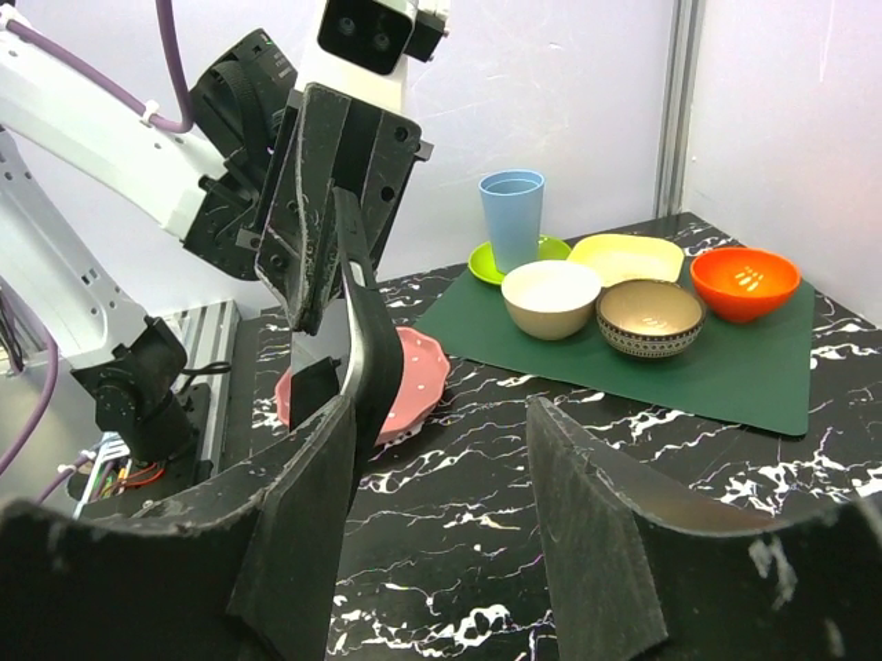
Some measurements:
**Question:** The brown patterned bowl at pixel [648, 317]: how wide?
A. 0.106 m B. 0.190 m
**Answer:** A.

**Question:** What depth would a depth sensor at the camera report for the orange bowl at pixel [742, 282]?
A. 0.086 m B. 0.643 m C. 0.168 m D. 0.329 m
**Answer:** B.

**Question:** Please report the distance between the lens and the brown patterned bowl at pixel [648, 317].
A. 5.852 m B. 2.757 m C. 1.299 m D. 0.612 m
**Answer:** D.

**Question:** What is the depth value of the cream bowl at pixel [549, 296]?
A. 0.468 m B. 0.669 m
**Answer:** B.

